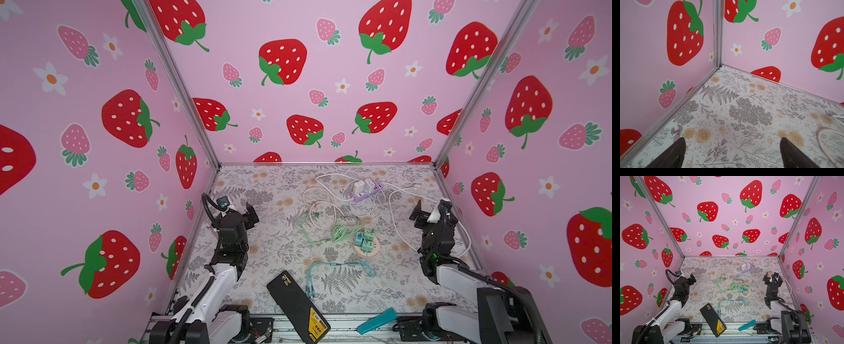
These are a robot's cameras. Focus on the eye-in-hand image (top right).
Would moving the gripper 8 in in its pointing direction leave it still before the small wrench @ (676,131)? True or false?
false
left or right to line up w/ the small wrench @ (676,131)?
Left, judging by the image.
